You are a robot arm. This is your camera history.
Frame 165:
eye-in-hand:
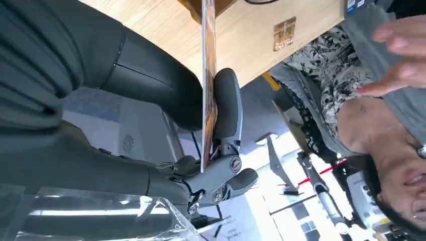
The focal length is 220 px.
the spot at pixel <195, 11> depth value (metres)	0.237
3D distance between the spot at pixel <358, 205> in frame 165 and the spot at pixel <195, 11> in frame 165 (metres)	1.766
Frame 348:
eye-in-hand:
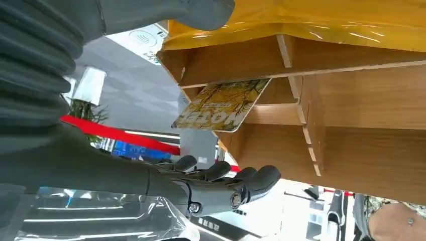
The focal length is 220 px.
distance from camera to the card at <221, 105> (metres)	0.142
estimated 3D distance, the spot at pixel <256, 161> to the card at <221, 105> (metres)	0.141
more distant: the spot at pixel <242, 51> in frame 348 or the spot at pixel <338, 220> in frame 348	spot at pixel <338, 220> in frame 348
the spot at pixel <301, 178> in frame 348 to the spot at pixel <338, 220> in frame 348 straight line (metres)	1.826
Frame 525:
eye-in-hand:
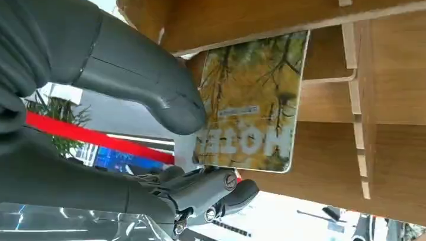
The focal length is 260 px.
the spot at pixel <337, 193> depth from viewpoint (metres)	0.200
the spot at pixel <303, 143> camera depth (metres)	0.238
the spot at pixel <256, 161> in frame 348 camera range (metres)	0.262
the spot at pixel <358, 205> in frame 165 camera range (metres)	1.494
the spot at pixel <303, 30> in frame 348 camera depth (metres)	0.112
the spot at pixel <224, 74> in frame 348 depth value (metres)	0.163
